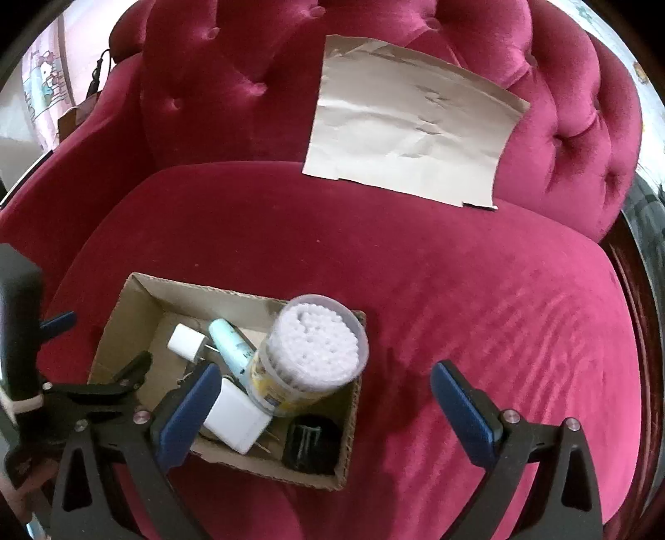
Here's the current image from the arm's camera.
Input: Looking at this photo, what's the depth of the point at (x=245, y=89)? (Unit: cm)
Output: 31.4 cm.
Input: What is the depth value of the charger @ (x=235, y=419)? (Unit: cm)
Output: 16.0 cm.
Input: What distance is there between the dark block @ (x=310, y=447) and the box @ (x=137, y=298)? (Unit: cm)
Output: 19.8 cm.
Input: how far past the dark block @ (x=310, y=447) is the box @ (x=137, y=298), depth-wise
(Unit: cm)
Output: 4.4 cm.
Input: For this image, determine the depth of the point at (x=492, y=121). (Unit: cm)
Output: 25.8 cm.
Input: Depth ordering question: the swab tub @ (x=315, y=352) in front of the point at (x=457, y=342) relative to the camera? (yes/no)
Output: Yes.
